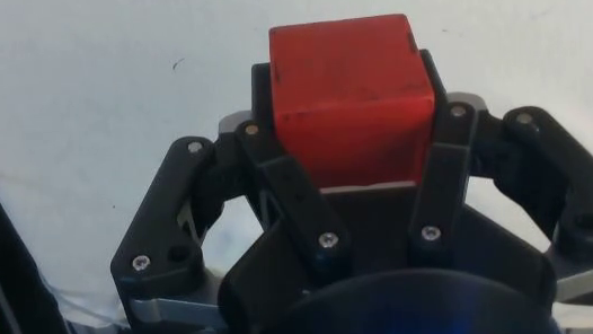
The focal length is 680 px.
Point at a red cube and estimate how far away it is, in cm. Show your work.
Pixel: (348, 88)
Endpoints: (273, 110), (434, 97)
Size in pixels = sqrt((434 - 273)**2 + (110 - 97)**2) = 162 px
Actual size ~ 4.1 cm
Depth = focal length * actual size / size in pixels = 680 * 4.1 / 162 = 17.2 cm
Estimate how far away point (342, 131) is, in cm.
18.1
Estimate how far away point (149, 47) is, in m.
0.586
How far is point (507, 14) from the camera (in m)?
0.557
